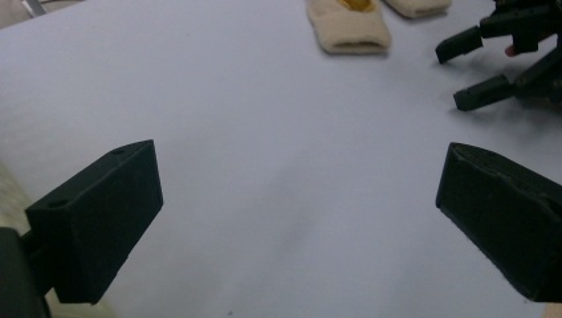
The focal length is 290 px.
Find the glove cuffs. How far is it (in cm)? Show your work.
Position in the image: (351, 31)
Opposite edges: (312, 27), (386, 27)
Size in the image = 386 - 312 = 74 px
Actual size ≈ 7.8 cm
Depth = focal length × actual size / size in the image = 290 × 7.8 / 74 = 30.6 cm
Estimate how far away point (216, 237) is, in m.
0.191
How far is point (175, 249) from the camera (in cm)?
18.5
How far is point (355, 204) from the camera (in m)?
0.212
